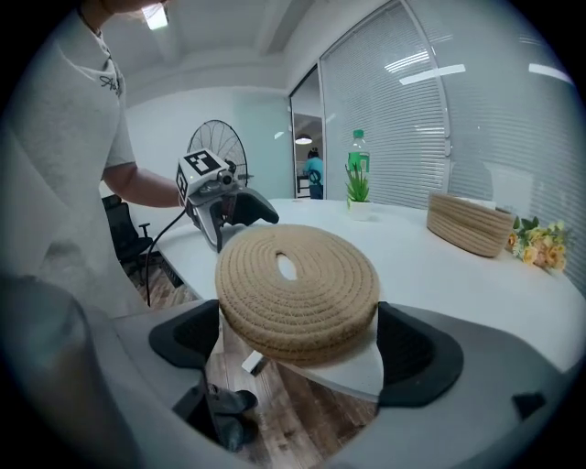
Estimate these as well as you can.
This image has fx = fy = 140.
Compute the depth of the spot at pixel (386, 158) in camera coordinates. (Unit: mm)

754 millimetres

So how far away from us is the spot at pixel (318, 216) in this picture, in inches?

14.0 inches

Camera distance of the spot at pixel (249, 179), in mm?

1855 millimetres

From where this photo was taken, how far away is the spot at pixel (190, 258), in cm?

19.2 centimetres

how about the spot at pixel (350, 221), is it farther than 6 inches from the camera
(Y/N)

Y

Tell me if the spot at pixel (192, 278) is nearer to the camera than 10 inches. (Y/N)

Y

